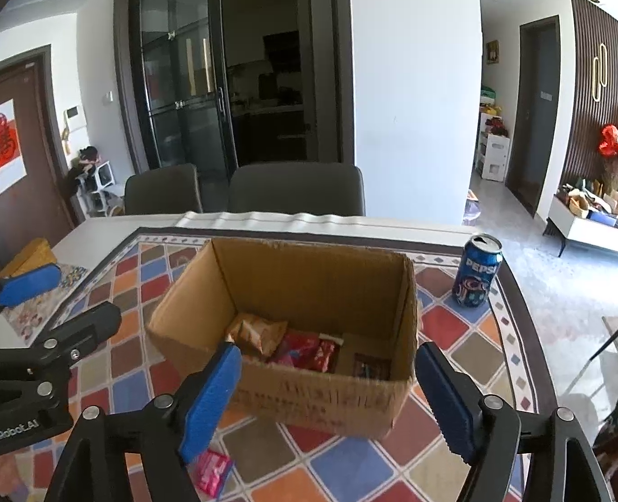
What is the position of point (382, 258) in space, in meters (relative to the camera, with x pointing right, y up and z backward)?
(0.074, -0.007, -0.275)

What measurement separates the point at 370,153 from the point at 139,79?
163.3 centimetres

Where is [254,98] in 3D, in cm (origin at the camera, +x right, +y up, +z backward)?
(-72.6, 197.8, -318.5)

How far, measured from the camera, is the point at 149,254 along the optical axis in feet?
2.003

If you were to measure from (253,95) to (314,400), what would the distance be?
12.255 feet

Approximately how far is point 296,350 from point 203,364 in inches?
5.58

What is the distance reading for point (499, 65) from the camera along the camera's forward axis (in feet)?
7.786

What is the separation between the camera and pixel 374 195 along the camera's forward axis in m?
1.396

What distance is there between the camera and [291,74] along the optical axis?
2.945 meters

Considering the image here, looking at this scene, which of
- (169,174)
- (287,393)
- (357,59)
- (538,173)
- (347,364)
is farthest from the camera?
(538,173)

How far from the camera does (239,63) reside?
115.40 inches

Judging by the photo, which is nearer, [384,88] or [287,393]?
[287,393]

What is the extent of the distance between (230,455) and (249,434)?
0.035m

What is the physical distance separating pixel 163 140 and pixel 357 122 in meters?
1.335

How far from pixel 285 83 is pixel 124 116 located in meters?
2.162

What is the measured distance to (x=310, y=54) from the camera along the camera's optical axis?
1256mm

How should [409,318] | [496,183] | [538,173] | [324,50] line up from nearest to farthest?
1. [409,318]
2. [324,50]
3. [538,173]
4. [496,183]

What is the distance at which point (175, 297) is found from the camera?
0.849ft

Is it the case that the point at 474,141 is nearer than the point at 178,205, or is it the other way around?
the point at 178,205

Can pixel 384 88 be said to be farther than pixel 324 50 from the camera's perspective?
No

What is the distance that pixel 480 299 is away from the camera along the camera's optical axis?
0.366 meters

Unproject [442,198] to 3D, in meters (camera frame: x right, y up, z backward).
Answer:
(0.684, 0.281, -1.305)

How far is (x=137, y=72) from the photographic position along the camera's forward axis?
4.402 ft
